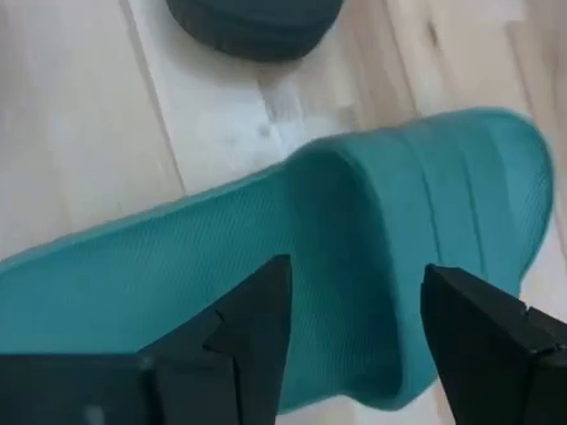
<question>right of the claw: the teal slide at [384, 202]?</question>
<answer>Yes</answer>
